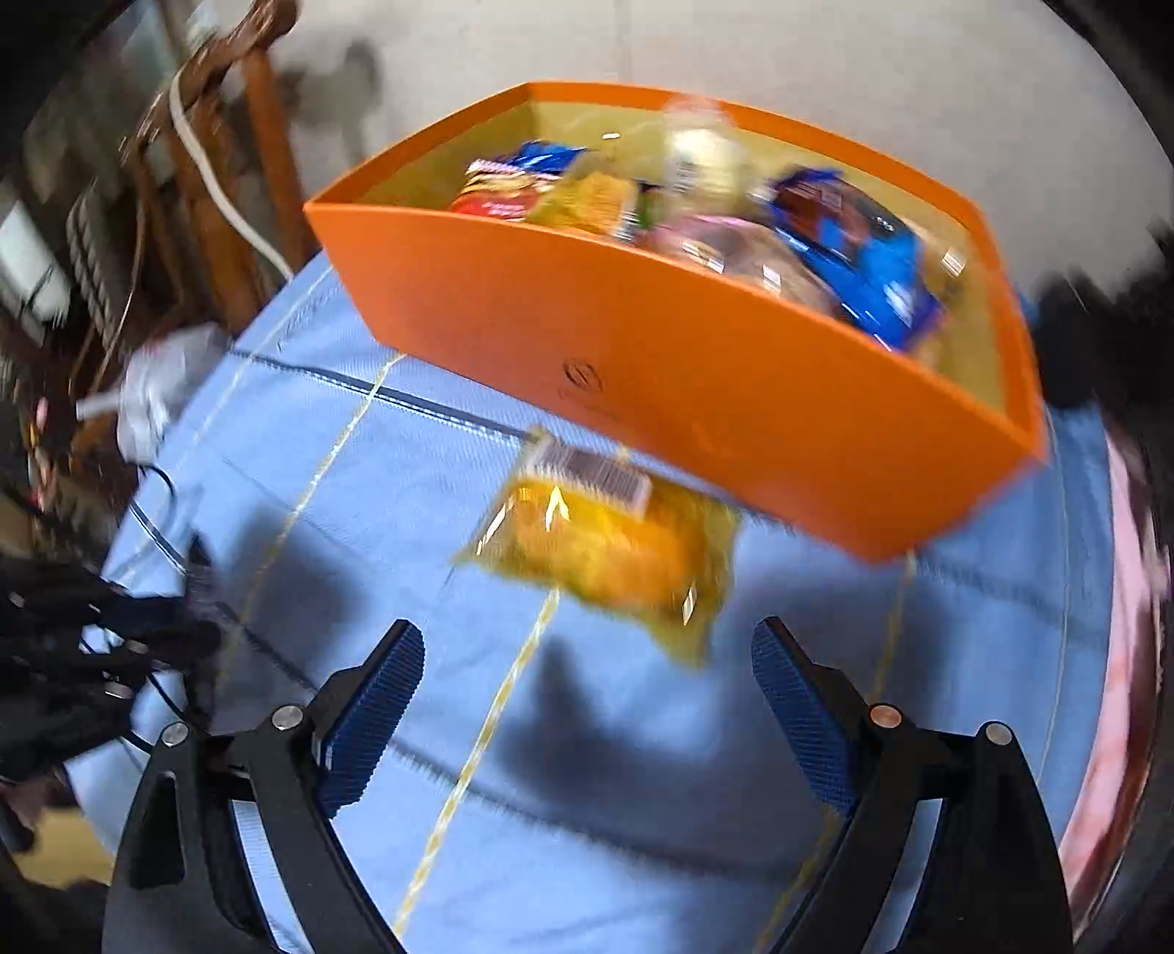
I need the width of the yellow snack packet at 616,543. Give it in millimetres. The yellow snack packet at 616,543: about 58 millimetres.
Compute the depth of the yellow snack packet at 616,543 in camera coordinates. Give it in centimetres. I'd say 16.4 centimetres.
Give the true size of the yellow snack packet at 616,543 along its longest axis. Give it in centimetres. Probably 10.5 centimetres.
